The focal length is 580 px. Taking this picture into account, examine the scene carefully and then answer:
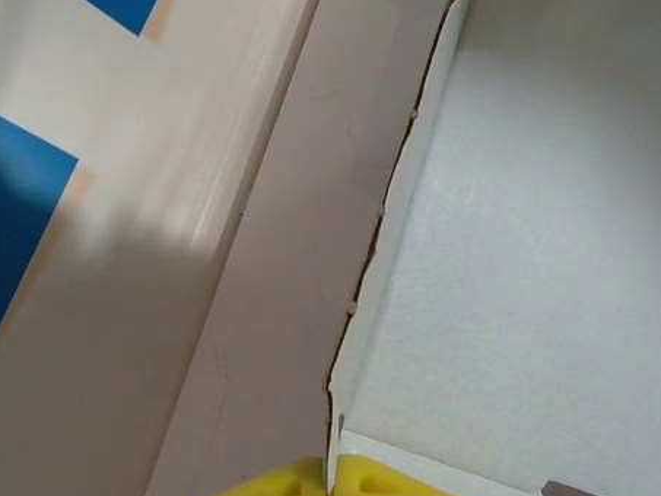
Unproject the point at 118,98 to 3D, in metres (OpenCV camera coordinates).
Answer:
(-0.175, -0.123, 0.477)

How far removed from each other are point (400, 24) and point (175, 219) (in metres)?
0.24

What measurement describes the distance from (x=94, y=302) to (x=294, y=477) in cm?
39.7

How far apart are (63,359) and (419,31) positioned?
346 millimetres

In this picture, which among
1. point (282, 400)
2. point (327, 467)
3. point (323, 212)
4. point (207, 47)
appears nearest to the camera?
point (327, 467)

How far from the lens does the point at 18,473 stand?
0.39 metres

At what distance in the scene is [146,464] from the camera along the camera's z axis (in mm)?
439

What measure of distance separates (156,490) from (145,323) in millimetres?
133

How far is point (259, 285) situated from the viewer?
1.343 feet

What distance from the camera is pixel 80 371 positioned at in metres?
0.42

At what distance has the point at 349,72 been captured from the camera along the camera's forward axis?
0.45 meters

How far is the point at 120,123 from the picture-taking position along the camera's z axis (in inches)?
18.64

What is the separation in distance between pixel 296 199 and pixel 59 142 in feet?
0.62

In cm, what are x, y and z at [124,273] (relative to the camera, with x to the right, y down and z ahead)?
(-16.5, 2.1, 45.5)

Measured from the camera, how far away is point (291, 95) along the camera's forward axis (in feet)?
1.72

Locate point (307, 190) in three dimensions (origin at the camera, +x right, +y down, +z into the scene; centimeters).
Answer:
(-1.7, -4.1, 41.7)

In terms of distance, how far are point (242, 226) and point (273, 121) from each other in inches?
5.70

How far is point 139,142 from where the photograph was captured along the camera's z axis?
18.96 inches

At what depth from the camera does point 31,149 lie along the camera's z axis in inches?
16.79

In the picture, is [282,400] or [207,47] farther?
[207,47]

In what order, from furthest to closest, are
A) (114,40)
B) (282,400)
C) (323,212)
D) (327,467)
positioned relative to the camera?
(114,40), (323,212), (282,400), (327,467)

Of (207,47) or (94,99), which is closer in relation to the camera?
(94,99)

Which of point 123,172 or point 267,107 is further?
point 267,107
